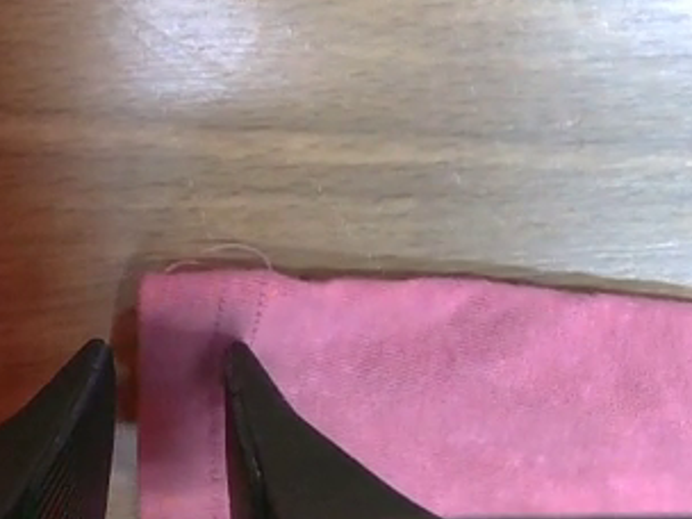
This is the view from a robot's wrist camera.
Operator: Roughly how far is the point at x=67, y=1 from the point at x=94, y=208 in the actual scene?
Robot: About 3.4 centimeters.
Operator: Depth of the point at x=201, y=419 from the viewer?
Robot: Around 15.8 centimeters.
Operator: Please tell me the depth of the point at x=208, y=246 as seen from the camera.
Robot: Roughly 14.9 centimeters.
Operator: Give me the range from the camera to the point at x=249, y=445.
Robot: I'd estimate 10.0 centimeters.
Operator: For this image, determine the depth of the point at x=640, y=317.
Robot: Estimated at 15.4 centimeters.
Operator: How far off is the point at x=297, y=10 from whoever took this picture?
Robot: That's 13.8 centimeters.
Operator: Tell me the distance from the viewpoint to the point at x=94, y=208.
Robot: 14.6 centimeters, roughly.
